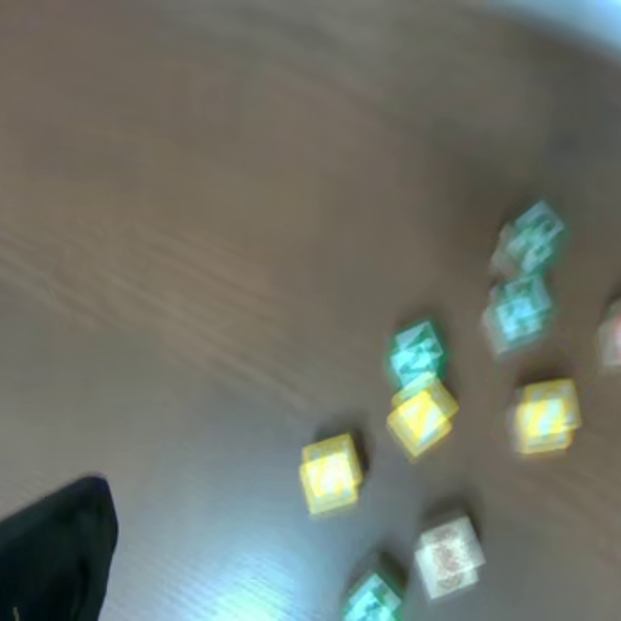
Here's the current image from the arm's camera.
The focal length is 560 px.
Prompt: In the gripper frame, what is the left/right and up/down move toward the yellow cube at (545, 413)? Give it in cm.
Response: It's 9.9cm right and 12.9cm down in the gripper's frame.

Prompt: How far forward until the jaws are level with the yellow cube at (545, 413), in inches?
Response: The yellow cube at (545, 413) is 8.0in ahead.

